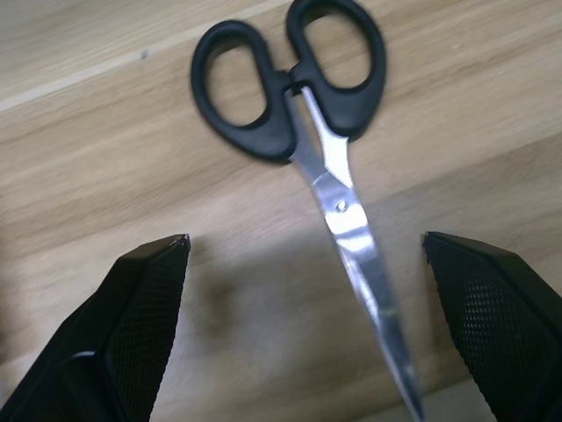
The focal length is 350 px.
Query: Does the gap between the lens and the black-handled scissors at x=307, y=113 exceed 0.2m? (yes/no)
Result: no
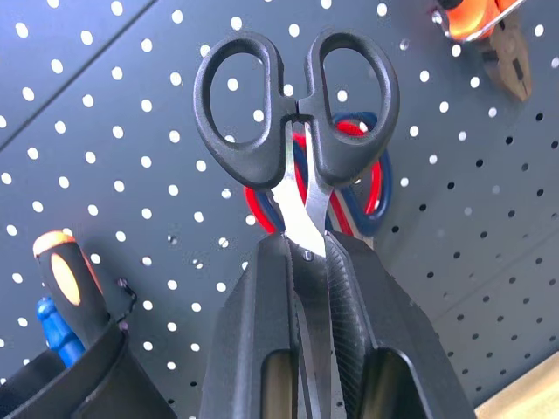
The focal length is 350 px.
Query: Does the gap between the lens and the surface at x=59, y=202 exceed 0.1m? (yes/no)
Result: yes
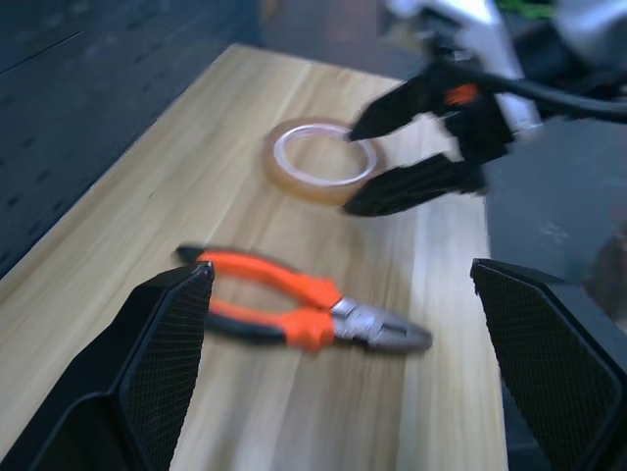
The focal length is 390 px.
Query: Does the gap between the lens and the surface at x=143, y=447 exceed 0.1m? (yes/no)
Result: no
